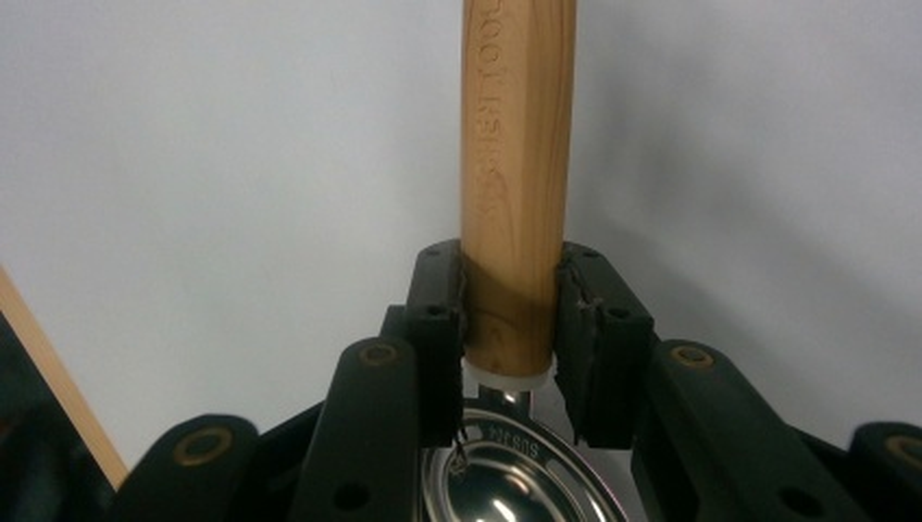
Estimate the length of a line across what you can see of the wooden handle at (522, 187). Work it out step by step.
Real span ≈ 1.9 cm
Edge pixels: (465, 186), (565, 188)
Span in the image = √((565 - 465)² + (188 - 186)²) = 100 px
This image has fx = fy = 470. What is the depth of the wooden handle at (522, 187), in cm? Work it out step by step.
Depth = focal length × real span / span in the image = 470 × 1.9 / 100 = 8.9 cm
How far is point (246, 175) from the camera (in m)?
0.16
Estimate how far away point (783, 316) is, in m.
0.12
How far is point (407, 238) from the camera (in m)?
0.15
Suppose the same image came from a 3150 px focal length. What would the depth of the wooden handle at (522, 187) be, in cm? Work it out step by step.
Depth = focal length × real span / span in the image = 3150 × 1.9 / 100 = 59.9 cm
